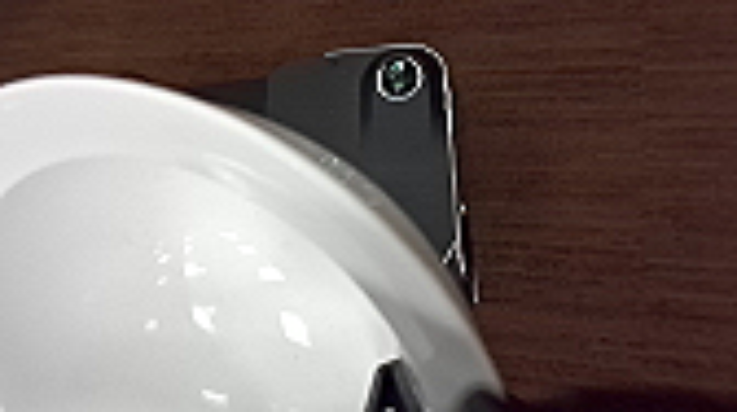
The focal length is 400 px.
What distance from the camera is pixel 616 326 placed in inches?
25.36

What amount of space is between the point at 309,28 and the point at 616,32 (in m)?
0.566

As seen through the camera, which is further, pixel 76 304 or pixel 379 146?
pixel 379 146

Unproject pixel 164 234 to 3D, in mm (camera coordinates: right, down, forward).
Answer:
(-81, 11, 159)

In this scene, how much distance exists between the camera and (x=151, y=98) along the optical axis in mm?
121

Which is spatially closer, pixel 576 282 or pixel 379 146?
pixel 379 146

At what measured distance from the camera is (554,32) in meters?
0.702

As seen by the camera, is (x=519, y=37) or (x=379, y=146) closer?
(x=379, y=146)

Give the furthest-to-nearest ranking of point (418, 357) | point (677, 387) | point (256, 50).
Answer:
1. point (256, 50)
2. point (677, 387)
3. point (418, 357)

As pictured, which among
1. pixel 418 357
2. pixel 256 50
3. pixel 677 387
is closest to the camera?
pixel 418 357

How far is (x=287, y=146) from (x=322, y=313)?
7.1cm

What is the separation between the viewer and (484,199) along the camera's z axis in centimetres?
69.9

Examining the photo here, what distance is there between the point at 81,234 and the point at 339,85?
0.411 metres

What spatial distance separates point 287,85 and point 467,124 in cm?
33.5

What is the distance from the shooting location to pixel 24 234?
0.516ft

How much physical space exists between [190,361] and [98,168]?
8.3 cm

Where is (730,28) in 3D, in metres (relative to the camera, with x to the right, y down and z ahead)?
(0.466, -0.229, 0.508)

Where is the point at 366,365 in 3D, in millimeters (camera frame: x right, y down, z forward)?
(0, 62, 154)

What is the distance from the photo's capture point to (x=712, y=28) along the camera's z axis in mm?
647

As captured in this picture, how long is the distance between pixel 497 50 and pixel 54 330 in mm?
744

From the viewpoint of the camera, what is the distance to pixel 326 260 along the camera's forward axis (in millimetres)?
151

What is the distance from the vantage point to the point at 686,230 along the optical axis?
634 millimetres

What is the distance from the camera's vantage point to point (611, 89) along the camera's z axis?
67.3 cm
